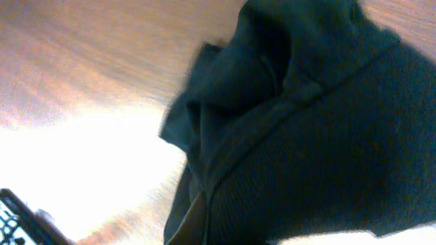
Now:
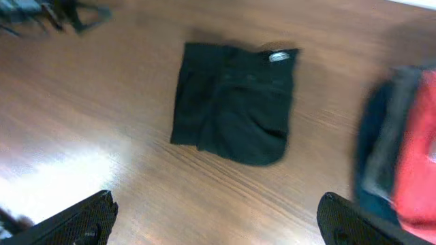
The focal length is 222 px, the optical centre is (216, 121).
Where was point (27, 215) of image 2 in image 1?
[48, 210]
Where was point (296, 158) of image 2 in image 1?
out of view
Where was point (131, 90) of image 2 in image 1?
[178, 37]
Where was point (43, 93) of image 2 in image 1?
[58, 50]
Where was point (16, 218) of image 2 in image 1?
[36, 211]
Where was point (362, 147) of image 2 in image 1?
out of view
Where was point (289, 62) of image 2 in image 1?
out of view
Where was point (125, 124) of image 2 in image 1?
[169, 91]
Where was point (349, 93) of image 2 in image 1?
out of view
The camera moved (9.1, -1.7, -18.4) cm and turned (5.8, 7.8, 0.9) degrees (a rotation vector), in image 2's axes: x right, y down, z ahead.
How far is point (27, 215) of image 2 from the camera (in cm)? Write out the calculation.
Same point in image 1: (48, 210)
Lens distortion: small
Without the rotation = (48, 210) rotated by (-5.8, -7.8, -0.9) degrees = (-15, 255)
Shift in x = -15 − 27 = -42 px
Pixels from centre = -15 − 216 = -231 px
Depth = (focal length × move right − pixels from centre × move ahead) / shift = (222 × 9.1 − (-231) × (-18.4)) / (-42) = (2020.2 − 4250.4) / (-42) = -2230.2 / (-42) = 53.1 cm
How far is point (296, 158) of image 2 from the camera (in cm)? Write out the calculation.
Same point in image 1: out of view, so can't triangulate
Estimated depth ≈ 39.4 cm
